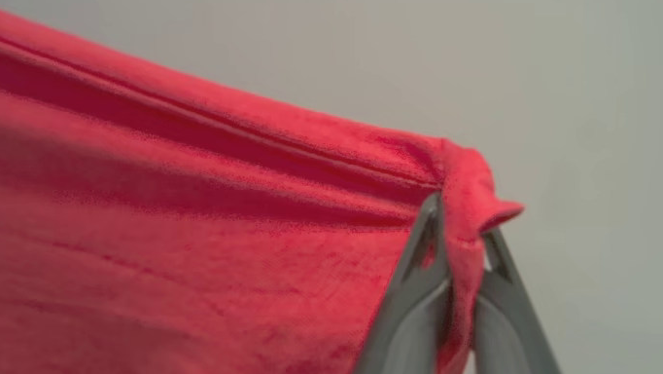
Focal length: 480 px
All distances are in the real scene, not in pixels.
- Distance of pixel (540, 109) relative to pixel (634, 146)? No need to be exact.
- Between pixel (634, 146) and pixel (540, 109), the distance is 8 cm.
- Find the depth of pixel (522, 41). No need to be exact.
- The photo places pixel (522, 41) at a depth of 35 cm.
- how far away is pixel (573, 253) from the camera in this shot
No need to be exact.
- Pixel (573, 253) sits 37 cm from the camera.
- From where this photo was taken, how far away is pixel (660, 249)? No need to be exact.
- Along the camera's viewing axis, pixel (660, 249) is 33 cm out.
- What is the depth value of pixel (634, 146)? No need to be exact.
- The camera's distance to pixel (634, 146) comes out to 33 cm.
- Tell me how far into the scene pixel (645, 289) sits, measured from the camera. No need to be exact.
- The distance between the lens and pixel (645, 289) is 34 cm.
